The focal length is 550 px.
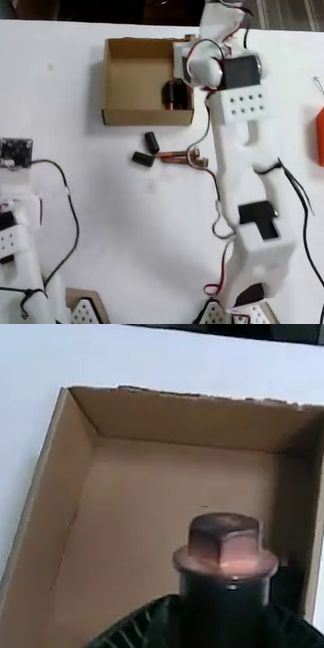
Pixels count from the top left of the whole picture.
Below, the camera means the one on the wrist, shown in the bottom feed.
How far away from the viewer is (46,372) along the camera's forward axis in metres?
0.399

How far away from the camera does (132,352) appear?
391mm

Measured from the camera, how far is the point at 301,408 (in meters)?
0.289

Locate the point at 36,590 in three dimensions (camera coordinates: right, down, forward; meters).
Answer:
(-0.067, 0.057, 0.306)

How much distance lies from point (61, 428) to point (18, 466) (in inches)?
2.54

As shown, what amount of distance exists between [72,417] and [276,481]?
123 mm

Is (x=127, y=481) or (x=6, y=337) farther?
(x=6, y=337)

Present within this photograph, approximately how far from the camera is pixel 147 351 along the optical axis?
38.9 cm

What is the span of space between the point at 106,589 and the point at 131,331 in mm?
184

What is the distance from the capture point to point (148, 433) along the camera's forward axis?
348mm

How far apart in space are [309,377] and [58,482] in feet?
0.558

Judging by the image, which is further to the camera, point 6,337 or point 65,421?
point 6,337

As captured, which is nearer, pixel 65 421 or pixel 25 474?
pixel 65 421

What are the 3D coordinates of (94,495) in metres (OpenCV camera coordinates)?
(-0.041, 0.006, 0.348)

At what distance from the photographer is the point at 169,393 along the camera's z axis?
0.308 metres

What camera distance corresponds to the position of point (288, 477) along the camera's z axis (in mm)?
324

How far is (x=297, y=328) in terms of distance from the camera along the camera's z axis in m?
1.152
